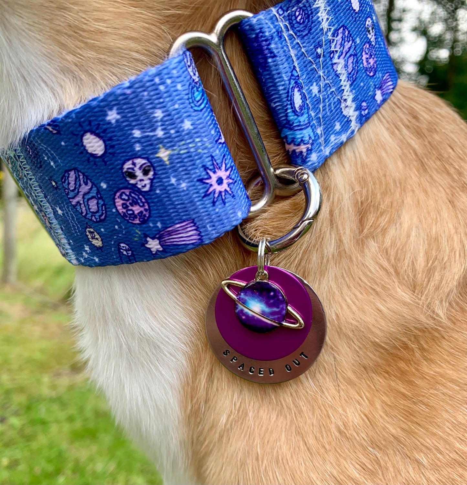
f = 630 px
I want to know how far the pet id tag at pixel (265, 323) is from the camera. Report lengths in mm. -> 171 mm
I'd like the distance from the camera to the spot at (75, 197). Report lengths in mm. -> 165 mm
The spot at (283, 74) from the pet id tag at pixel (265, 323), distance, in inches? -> 2.6 in
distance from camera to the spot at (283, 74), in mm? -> 164 mm
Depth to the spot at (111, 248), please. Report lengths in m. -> 0.169 m
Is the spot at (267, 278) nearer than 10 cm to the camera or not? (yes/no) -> no
